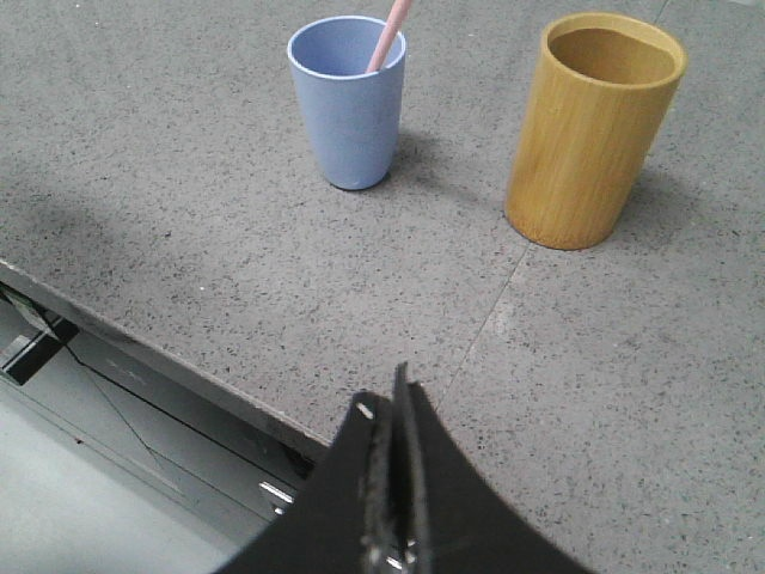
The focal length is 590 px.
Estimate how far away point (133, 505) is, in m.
1.12
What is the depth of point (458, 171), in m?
0.47
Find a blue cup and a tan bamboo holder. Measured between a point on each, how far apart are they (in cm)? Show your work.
Blue cup: at (349, 107), depth ≈ 38.2 cm
Tan bamboo holder: at (610, 68), depth ≈ 38.1 cm
Difference across the image ≈ 16.9 cm
Depth difference = 38.2 − 38.1 = 0.1 cm
Total distance = √(difference across the image² + depth difference²) = √(16.9² + 0.1²) = 16.9 cm
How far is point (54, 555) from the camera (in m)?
1.07
